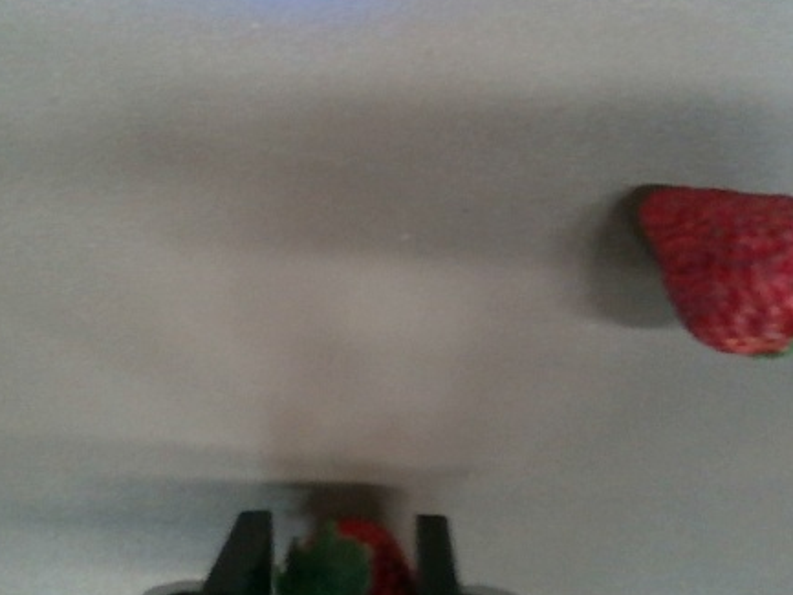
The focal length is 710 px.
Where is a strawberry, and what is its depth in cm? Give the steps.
Location: (762, 271)
Edge pixels: (742, 354), (752, 195)
Apparent size = √((752 − 742)² + (354 − 195)²) = 159 px
Real size ≈ 2.9 cm
Distance = focal length × real size ÷ apparent size = 710 × 2.9 ÷ 159 = 12.9 cm
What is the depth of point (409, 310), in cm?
14.9
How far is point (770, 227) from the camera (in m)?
0.121
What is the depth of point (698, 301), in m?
0.126
